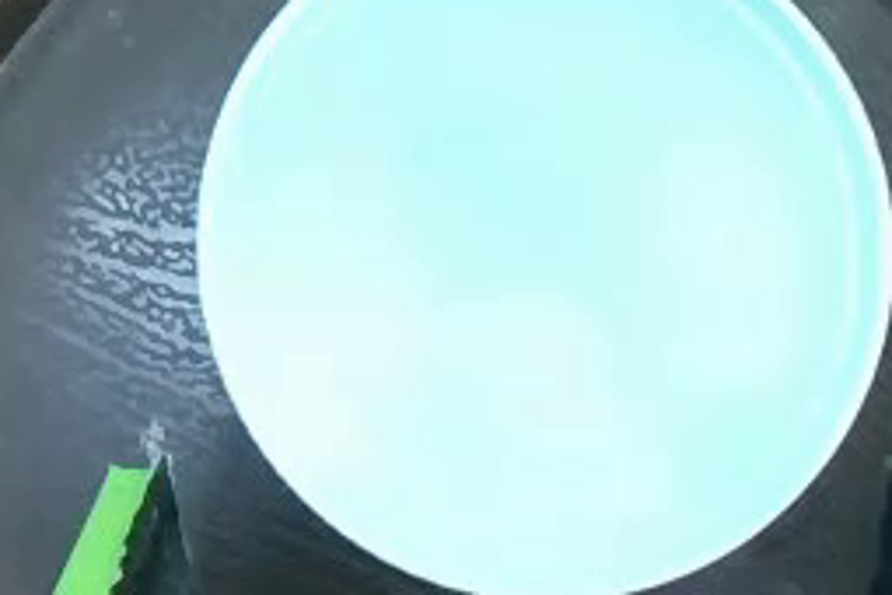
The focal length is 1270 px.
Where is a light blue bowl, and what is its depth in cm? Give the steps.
Position in the image: (550, 250)
Endpoints: (201, 248), (890, 248)
Size in the image = 890 − 201 = 689 px
Real size ≈ 11.0 cm
Distance from the camera = focal length × real size ÷ size in the image = 1270 × 11.0 ÷ 689 = 20.3 cm
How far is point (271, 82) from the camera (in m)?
0.20
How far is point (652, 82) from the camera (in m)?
0.20
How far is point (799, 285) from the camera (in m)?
0.20
